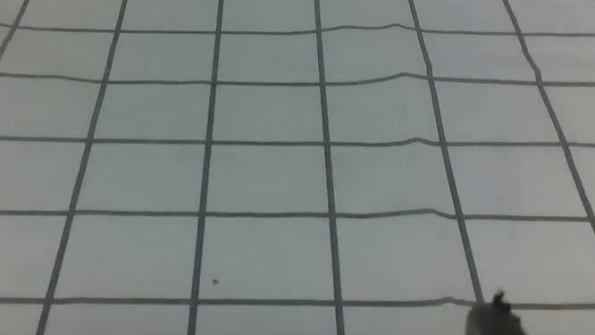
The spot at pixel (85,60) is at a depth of 0.359 m.
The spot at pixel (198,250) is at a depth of 0.280 m.
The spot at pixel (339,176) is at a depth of 0.310 m.
